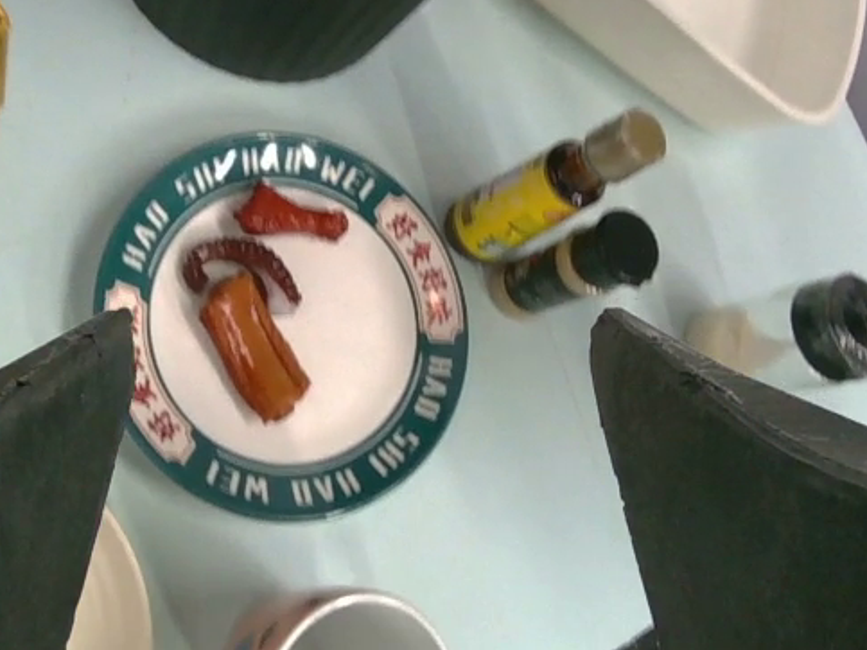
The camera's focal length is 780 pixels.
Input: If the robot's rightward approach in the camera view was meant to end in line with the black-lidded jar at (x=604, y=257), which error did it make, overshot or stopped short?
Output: Stopped short.
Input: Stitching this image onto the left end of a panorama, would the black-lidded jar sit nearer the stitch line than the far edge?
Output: Yes.
